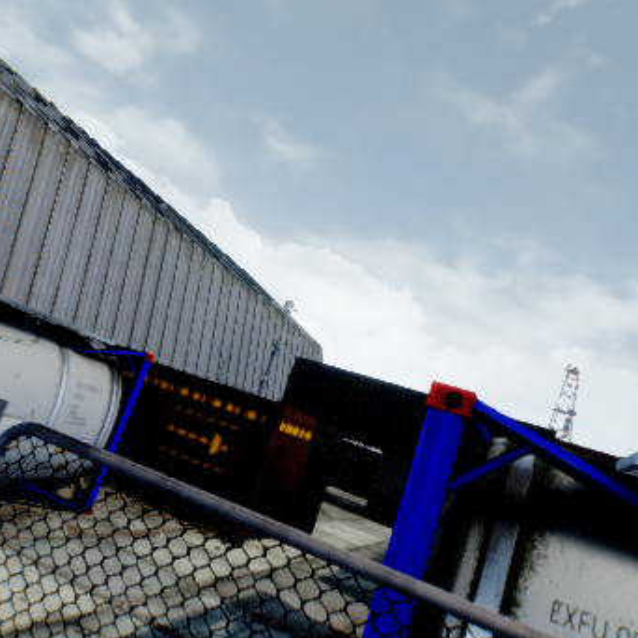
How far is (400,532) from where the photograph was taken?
300 cm

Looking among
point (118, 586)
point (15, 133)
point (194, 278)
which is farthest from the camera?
point (194, 278)

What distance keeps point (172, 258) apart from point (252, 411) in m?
24.1

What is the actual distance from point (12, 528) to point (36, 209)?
1998 cm

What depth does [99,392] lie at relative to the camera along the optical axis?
10.4m

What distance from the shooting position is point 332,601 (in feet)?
35.1

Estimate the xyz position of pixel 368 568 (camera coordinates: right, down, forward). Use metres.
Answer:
(0.19, 0.93, 2.28)

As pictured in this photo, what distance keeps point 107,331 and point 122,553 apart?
73.1 feet

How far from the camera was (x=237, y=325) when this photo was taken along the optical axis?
144 ft

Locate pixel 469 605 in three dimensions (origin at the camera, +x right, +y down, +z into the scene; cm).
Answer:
(53, 101, 215)

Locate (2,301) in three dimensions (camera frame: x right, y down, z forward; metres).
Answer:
(-4.48, -0.26, 8.47)

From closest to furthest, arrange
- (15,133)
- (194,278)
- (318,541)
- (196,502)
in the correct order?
1. (318,541)
2. (196,502)
3. (15,133)
4. (194,278)

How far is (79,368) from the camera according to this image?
9.98 m

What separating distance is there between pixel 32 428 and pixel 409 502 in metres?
1.89

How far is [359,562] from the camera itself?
2.30 m

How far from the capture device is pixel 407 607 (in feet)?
9.50

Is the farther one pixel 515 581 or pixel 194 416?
pixel 194 416

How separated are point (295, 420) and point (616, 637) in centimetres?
1131

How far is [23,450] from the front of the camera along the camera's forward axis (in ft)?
30.1

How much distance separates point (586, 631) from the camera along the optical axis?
2.74m

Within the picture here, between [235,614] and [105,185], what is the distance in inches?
1008

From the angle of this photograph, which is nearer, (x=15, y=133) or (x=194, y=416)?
(x=194, y=416)

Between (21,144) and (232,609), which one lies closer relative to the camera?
(232,609)
